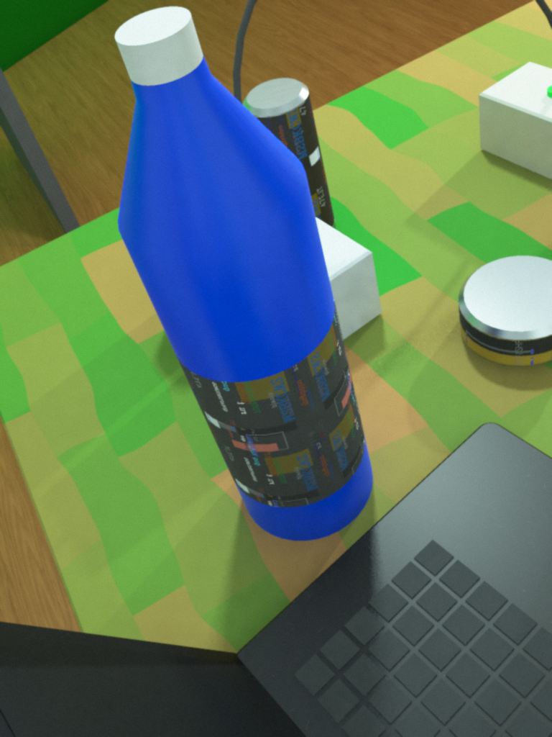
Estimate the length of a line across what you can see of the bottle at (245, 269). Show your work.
True size ≈ 8.4 cm
Edges: (156, 311), (319, 235)
Size in pixels = sqrt((319 - 156)^2 + (311 - 235)^2) = 180 px
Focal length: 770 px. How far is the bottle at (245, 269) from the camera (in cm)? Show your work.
Distance = focal length * true size / size in pixels = 770 * 8.4 / 180 = 35.9 cm
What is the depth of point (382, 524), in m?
0.466
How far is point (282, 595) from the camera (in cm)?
46.2
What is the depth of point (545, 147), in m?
0.648
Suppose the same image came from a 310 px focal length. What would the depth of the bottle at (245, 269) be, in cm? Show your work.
Distance = focal length * true size / size in pixels = 310 * 8.4 / 180 = 14.5 cm
